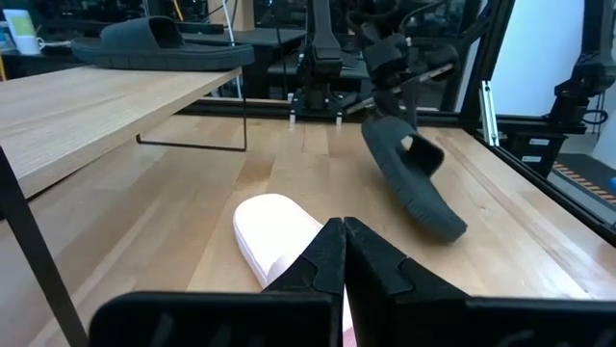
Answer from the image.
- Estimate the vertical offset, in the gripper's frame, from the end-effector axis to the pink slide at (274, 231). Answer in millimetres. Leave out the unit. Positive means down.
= 105
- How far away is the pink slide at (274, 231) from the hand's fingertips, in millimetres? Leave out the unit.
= 215
